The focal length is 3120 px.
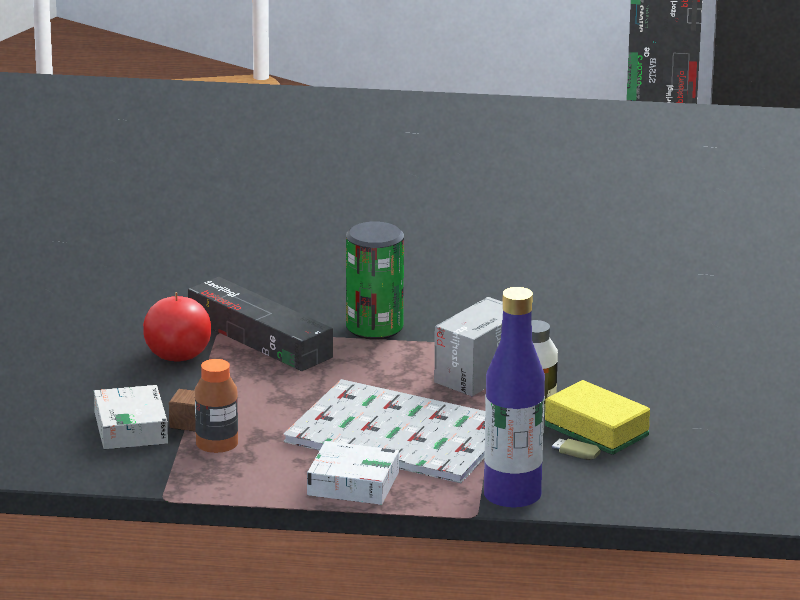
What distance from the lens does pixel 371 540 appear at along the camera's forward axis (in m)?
4.958

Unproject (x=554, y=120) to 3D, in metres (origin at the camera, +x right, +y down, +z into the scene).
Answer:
(0.206, -0.240, 4.164)

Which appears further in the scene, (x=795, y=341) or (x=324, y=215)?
(x=324, y=215)

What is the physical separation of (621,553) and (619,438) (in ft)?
5.331

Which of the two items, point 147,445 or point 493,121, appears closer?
point 147,445

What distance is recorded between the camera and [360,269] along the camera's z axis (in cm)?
353.1

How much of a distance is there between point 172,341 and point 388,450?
1.102 ft

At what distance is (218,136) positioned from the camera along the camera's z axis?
4.107 m

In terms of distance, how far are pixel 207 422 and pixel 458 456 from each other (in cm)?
26.9

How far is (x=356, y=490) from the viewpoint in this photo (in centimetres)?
322.4

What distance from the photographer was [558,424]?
11.052 ft

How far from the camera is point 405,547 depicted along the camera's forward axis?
16.204 ft

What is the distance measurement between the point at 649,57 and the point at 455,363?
76.32 inches

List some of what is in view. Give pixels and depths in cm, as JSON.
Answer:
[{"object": "box", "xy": [264, 324], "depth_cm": 351.7}]

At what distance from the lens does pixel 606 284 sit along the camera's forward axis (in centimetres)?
370.7

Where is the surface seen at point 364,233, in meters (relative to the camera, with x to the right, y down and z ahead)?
(-0.040, -0.075, 3.538)

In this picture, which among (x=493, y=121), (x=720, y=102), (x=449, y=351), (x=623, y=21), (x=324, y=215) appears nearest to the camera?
(x=449, y=351)

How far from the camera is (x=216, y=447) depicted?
332.1 centimetres
